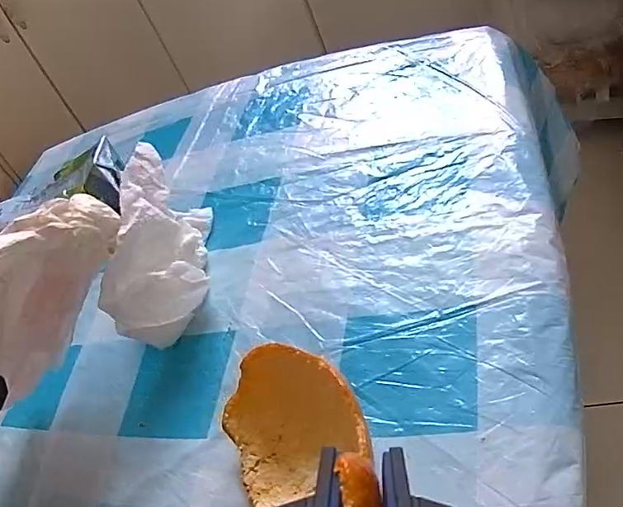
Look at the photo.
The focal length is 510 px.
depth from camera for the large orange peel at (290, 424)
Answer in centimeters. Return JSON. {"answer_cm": 15.5}
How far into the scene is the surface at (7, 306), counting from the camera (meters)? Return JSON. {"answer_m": 0.164}
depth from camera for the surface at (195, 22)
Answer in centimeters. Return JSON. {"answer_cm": 109.2}
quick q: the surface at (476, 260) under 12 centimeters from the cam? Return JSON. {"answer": false}
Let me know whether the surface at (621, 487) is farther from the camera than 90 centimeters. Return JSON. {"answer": false}
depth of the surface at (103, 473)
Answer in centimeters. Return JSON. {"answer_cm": 20.7}
